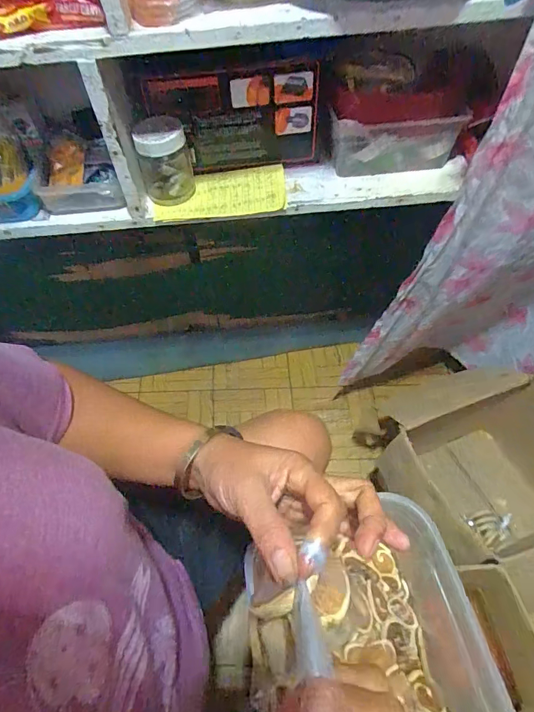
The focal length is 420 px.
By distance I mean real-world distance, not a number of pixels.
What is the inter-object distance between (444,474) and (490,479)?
0.322ft

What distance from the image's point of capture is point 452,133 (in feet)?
1.941

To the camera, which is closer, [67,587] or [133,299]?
[67,587]

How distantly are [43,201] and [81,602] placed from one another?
0.563 m

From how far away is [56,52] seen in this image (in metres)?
0.410

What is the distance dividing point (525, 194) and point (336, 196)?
0.789 feet

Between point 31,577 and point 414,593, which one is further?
point 414,593

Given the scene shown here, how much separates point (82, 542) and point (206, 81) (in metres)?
0.565

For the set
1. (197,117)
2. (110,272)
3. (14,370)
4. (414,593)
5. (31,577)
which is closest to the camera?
(31,577)

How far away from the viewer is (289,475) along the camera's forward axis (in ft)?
0.942

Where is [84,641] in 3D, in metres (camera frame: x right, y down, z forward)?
(-0.104, 0.160, 0.239)

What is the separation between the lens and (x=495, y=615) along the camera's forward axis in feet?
2.278

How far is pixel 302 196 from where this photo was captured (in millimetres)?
628

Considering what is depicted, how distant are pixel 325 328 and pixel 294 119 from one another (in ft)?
2.380

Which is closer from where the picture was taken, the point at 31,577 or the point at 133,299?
the point at 31,577

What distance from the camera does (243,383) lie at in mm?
1213

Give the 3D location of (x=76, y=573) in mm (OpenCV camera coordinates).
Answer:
(-110, 124, 240)

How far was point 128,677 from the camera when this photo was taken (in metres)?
0.274

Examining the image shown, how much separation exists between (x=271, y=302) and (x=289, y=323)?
4.64 inches

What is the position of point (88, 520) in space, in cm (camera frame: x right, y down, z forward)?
(-11.1, 10.0, 25.6)

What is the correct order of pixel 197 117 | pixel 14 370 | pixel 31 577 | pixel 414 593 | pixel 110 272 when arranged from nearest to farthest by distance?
pixel 31 577
pixel 14 370
pixel 197 117
pixel 414 593
pixel 110 272

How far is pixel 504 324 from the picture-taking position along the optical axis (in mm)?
938

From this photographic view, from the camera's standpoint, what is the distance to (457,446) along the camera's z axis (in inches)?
41.61
